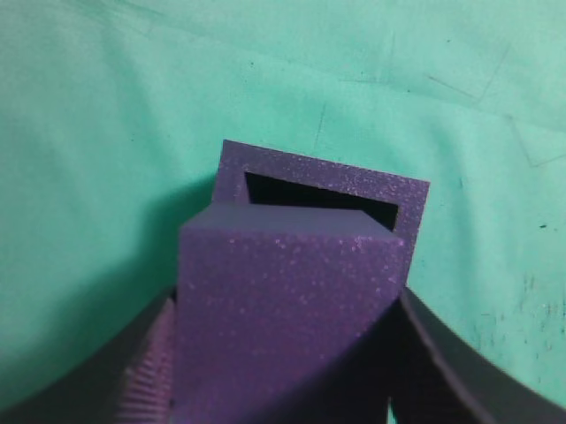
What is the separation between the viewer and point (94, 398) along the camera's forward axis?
0.07 metres

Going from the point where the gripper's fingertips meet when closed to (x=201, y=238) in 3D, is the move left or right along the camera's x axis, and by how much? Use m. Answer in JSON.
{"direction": "left", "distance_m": 0.019}

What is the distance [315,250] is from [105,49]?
225mm

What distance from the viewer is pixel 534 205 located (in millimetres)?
233

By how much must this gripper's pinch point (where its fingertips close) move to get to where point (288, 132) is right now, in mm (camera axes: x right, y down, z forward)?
(3, -62, 132)

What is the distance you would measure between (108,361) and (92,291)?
0.22 metres

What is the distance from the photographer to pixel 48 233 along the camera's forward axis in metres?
0.28

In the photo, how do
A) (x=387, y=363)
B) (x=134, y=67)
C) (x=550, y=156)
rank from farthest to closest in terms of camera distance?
1. (x=134, y=67)
2. (x=550, y=156)
3. (x=387, y=363)

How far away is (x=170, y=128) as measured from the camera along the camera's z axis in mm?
264

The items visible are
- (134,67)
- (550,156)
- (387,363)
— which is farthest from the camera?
(134,67)

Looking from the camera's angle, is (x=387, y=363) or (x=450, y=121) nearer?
(x=387, y=363)

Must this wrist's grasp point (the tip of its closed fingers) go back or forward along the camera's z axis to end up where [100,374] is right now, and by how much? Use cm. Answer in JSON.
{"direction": "back", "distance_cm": 4.5}

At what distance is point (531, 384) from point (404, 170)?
0.13 meters

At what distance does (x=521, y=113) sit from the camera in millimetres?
233

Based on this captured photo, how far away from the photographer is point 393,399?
4.18 inches

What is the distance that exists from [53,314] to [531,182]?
296 millimetres

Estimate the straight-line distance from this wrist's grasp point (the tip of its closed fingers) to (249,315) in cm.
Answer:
1.4

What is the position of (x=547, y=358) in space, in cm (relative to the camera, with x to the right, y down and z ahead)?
(14.1, 8.7, 23.4)

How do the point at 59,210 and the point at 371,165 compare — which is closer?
the point at 371,165

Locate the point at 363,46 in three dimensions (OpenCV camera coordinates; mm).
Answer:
(44, -84, 245)

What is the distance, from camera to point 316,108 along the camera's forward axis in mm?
250

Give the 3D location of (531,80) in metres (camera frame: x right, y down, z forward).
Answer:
(0.130, -0.061, 0.232)

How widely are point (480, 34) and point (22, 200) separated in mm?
292

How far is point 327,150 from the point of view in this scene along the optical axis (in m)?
0.25

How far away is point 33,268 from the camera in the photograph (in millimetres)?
282

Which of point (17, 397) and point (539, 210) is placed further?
point (17, 397)

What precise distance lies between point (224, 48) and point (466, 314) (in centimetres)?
20.6
